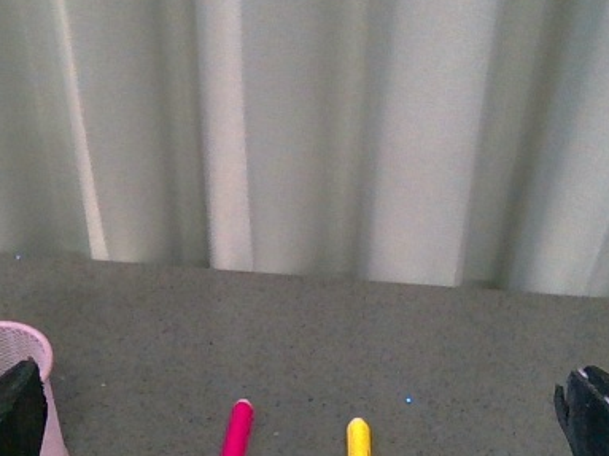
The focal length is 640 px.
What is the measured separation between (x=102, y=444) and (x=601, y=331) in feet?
1.437

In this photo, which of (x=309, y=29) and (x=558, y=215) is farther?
(x=558, y=215)

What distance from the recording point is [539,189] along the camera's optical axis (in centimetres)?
61.5

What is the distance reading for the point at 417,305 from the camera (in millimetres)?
609

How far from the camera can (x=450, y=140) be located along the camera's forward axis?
0.575 m

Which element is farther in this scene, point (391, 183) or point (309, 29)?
point (391, 183)

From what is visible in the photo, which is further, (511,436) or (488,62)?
(488,62)

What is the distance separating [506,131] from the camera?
0.596 m

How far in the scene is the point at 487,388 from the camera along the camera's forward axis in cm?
51.2

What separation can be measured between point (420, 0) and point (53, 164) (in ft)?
1.306

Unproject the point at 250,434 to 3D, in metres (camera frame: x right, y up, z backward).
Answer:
(-0.040, -0.151, -0.456)

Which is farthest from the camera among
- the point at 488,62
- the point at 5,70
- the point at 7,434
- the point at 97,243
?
the point at 97,243

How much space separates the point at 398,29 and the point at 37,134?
375mm

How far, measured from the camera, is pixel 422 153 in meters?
0.585

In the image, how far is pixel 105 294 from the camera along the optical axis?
0.604 meters

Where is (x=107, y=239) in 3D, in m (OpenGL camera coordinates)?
(-0.206, -0.012, -0.643)

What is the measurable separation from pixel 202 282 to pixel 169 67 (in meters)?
0.211

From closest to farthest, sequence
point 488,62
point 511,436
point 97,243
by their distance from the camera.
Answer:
point 511,436
point 488,62
point 97,243

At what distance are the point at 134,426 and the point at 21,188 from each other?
0.331 m

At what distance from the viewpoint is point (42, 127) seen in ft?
2.078

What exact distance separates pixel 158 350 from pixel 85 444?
112 millimetres

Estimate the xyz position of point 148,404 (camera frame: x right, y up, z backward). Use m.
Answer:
(-0.121, -0.137, -0.478)

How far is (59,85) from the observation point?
1.894 ft
